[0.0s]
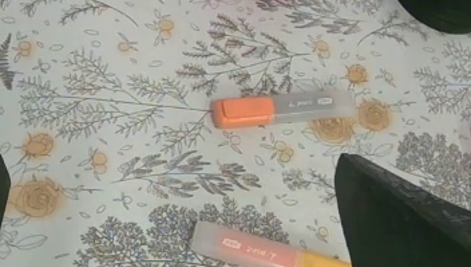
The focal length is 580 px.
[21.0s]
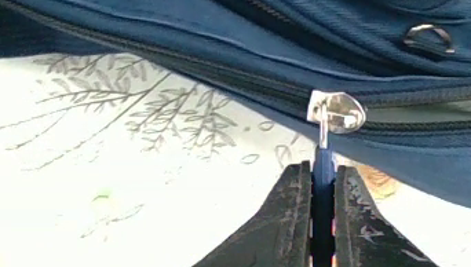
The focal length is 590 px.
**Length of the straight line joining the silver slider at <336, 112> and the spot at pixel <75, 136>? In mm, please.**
around 116 mm

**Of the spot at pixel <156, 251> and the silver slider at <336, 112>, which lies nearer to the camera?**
the silver slider at <336, 112>

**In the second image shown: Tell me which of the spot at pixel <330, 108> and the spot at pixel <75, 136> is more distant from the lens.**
the spot at pixel <75, 136>

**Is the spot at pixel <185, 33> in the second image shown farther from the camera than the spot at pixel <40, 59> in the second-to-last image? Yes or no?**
no

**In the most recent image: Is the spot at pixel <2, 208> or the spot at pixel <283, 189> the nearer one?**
the spot at pixel <283, 189>

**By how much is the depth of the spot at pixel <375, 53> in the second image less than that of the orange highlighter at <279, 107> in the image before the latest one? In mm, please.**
309 mm

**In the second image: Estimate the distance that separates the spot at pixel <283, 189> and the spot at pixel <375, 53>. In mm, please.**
around 51 mm

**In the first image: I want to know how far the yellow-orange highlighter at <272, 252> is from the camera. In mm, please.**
around 410 mm

